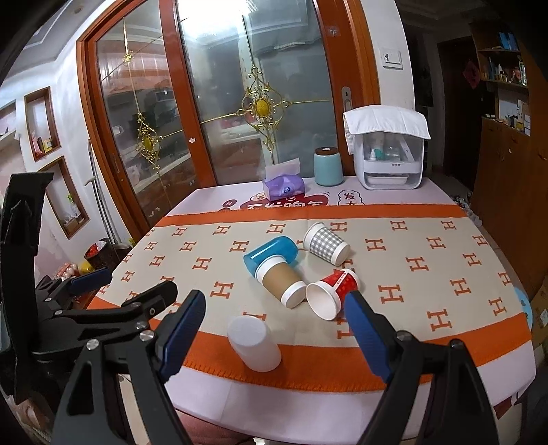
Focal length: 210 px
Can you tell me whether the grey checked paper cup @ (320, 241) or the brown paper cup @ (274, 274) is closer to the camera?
brown paper cup
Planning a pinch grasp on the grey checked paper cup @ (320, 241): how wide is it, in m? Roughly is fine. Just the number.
0.06
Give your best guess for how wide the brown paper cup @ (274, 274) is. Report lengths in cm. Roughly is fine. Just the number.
6
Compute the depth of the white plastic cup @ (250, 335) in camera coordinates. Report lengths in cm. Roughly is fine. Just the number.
24
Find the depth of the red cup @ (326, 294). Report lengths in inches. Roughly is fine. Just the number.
13
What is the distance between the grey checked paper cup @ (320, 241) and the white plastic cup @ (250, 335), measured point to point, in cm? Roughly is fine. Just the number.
25
